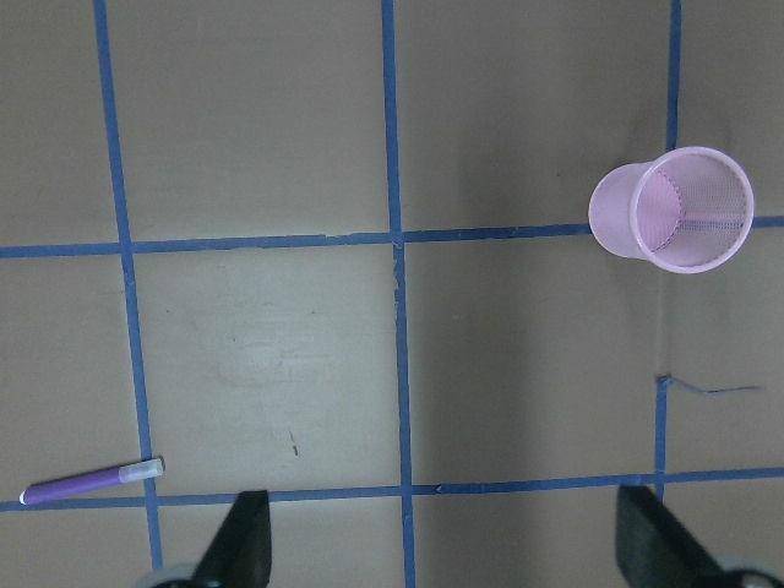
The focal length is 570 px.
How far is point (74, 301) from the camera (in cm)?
50.6
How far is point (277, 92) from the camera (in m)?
0.48
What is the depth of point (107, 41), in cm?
47.6
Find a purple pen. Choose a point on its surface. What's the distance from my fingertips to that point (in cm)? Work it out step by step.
Where the fingertips would meet: pixel (439, 500), depth ≈ 16.0 cm
Purple pen: pixel (86, 483), depth ≈ 52.6 cm
Ahead = object depth - fingertip depth = 52.6 - 16.0 = 36.6 cm
Right of the fingertips ≈ -29.9 cm
Down from the fingertips ≈ 11.6 cm
Total distance = √(ahead² + right² + down²) = √(36.6² + (-29.9)² + 11.6²) = 48.7 cm
